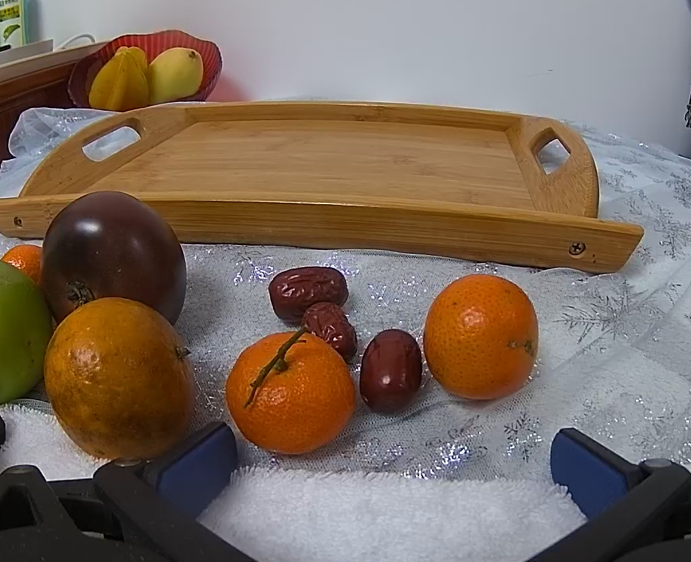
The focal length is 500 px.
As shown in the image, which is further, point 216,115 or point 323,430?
point 216,115

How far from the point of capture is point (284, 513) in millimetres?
121

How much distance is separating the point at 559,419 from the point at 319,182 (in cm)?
20.4

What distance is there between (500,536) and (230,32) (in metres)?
0.79

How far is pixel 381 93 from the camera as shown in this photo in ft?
2.38

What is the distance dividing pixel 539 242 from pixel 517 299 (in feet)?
0.25

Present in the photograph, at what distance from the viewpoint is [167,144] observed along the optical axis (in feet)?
1.35

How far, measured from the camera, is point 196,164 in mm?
350

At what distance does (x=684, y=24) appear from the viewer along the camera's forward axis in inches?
22.09

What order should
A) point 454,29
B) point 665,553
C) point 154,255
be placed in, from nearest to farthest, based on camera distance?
point 665,553, point 154,255, point 454,29

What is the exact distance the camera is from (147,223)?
0.18 meters

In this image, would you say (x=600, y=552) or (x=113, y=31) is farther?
(x=113, y=31)

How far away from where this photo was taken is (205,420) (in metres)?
0.16

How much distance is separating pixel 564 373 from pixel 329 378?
89 millimetres

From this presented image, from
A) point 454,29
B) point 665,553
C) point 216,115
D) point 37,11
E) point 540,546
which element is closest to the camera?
point 665,553

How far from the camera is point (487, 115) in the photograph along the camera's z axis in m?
0.42

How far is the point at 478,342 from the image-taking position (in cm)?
14.6

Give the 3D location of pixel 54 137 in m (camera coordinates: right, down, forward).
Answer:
(-0.335, -0.167, 0.487)

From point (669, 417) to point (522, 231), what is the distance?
10.5 cm

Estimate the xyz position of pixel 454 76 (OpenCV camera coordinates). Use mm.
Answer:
(157, -308, 693)

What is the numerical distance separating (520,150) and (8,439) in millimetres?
369

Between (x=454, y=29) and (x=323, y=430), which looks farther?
(x=454, y=29)

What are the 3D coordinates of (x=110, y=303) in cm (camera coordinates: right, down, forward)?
(-7.4, 0.6, 14.4)
